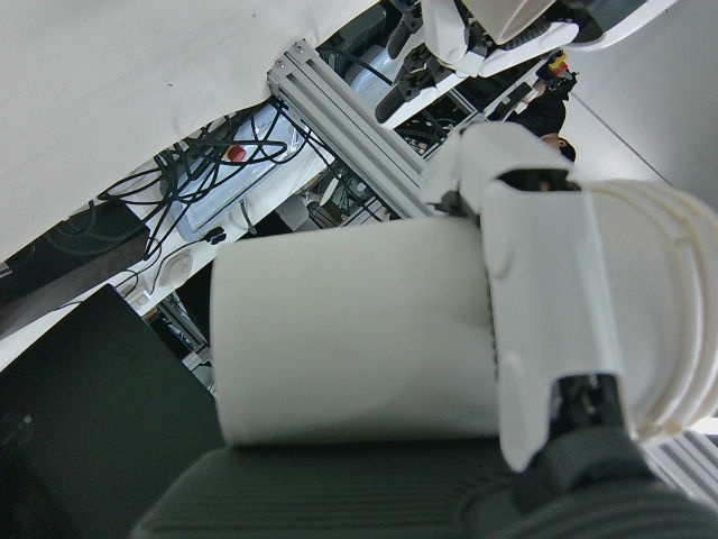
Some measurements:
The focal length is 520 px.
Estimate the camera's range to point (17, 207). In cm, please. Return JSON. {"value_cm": 47.1}
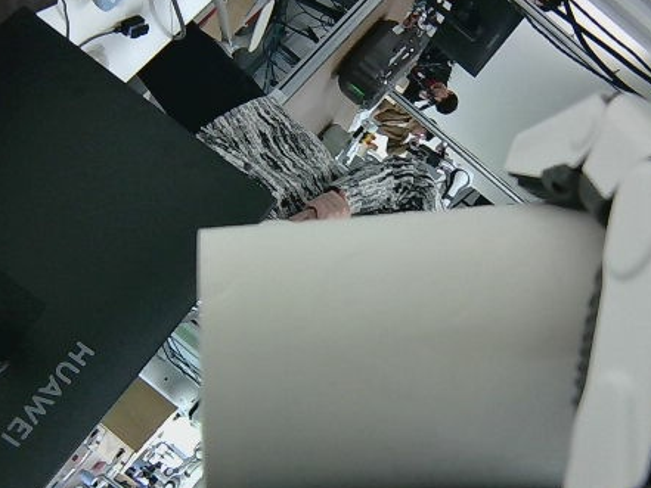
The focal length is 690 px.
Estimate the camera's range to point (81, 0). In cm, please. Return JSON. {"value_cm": 93.2}
